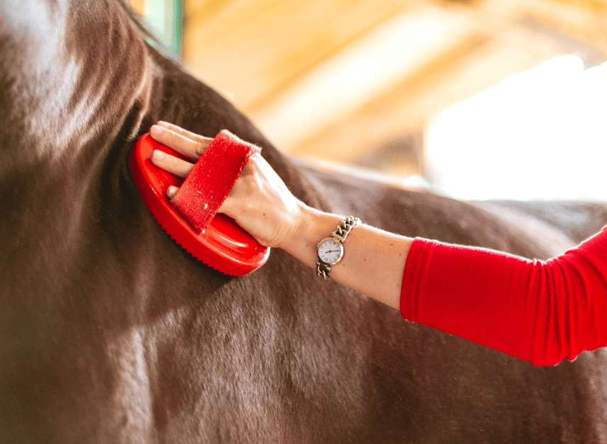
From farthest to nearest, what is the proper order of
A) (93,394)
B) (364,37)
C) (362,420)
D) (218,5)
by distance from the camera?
(364,37) > (218,5) > (362,420) > (93,394)

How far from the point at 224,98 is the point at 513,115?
4359 millimetres

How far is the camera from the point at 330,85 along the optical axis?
4274 mm

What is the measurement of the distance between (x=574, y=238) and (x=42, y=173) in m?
1.14

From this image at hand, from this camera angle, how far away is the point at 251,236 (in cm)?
63

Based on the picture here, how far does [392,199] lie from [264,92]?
333cm

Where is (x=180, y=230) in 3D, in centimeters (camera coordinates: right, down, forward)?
(-12, 1, 58)

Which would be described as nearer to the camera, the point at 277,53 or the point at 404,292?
the point at 404,292

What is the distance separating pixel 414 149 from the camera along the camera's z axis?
5.35 metres

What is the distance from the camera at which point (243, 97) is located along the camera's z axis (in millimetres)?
4140

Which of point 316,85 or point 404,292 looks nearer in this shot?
point 404,292

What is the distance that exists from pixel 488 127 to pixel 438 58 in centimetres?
84

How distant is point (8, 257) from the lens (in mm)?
508

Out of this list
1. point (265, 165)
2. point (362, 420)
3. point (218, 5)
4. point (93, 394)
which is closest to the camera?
point (93, 394)

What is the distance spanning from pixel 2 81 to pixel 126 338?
24cm

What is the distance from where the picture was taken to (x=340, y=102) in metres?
4.59

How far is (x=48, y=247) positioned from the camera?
0.53 metres

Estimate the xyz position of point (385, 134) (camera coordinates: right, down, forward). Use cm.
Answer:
(69, -74, 526)

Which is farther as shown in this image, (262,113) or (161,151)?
(262,113)

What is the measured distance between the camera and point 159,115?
0.69 m

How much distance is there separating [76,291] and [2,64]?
20 centimetres

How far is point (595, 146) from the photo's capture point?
13.3ft

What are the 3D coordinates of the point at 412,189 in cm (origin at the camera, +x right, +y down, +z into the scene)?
(18, -5, 105)
